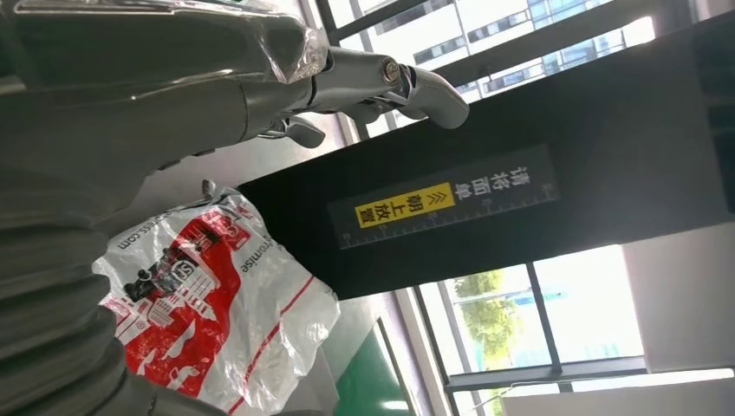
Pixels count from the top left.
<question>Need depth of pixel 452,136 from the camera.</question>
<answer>approximately 31 centimetres</answer>
